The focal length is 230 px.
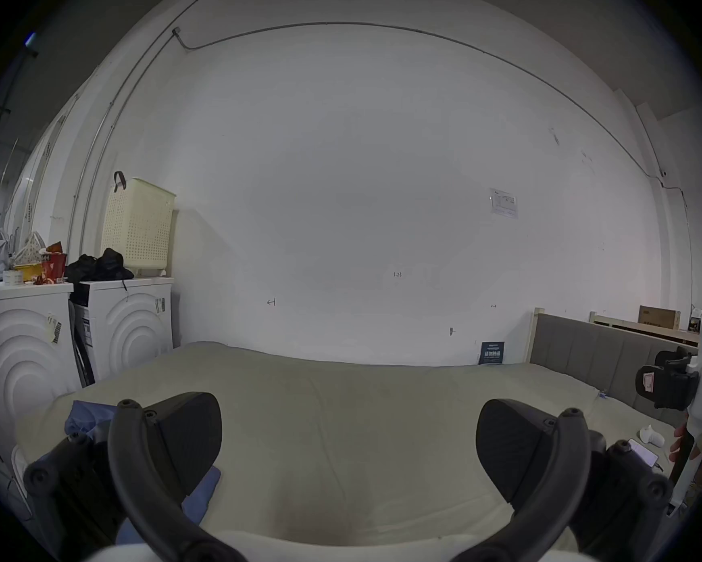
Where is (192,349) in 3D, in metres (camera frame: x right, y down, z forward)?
(-0.807, 0.339, 0.945)

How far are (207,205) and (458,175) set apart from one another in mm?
1483

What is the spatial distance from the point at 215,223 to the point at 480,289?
1.555 m

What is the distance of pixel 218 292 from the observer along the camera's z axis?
3.756ft

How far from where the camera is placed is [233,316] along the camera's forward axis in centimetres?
114.5

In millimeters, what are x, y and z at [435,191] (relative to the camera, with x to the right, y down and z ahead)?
(466, -503, 1159)

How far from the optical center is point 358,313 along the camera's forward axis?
115.1 centimetres

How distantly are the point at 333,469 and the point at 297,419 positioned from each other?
0.218m

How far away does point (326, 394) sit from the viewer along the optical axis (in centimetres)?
74.5

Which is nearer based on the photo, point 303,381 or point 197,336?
point 303,381

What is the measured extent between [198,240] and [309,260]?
698 mm

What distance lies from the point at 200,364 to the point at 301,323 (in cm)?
54.1

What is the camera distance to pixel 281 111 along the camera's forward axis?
1145 millimetres

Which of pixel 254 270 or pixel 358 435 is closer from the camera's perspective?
pixel 358 435

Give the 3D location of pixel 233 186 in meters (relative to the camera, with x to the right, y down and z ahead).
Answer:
(-0.676, -0.555, 1.145)

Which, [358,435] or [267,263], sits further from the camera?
[267,263]

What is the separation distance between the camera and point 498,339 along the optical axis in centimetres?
116.5

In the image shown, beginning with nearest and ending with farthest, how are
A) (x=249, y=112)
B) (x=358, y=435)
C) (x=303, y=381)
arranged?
1. (x=358, y=435)
2. (x=303, y=381)
3. (x=249, y=112)

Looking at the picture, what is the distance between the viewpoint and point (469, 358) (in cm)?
116.2

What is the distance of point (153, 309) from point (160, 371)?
1.313 feet

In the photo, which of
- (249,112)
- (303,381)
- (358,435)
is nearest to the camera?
(358,435)

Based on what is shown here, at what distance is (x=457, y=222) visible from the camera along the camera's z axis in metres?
1.161

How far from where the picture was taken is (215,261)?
3.757 feet
